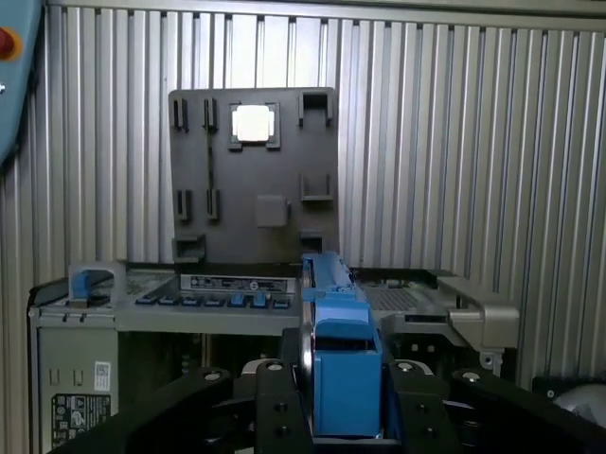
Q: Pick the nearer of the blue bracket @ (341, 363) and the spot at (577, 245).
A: The blue bracket @ (341, 363)
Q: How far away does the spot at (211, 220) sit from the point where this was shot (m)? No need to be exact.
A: 0.47m
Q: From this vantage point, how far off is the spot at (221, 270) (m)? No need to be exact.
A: 0.46m
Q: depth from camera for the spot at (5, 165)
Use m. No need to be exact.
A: 0.46m
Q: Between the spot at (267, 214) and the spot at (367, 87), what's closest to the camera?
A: The spot at (267, 214)
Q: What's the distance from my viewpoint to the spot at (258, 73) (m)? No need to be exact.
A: 0.46m
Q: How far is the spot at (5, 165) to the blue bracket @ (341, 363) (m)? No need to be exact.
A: 0.53m
